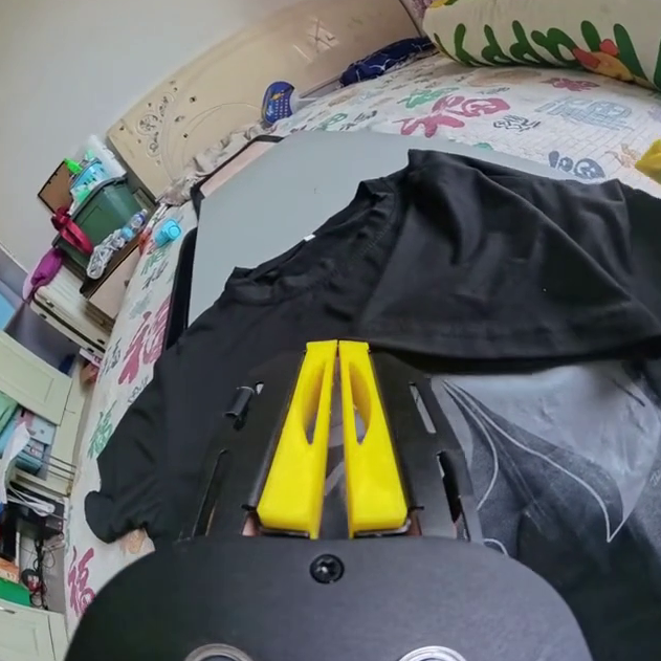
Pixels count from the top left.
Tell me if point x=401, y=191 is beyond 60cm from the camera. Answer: No
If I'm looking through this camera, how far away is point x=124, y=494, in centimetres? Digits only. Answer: 31.9
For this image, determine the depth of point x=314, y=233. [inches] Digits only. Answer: 17.6
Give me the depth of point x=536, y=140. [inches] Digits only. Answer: 13.8
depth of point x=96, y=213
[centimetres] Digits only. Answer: 156.2
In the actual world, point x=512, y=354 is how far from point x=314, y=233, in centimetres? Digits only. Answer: 34.4
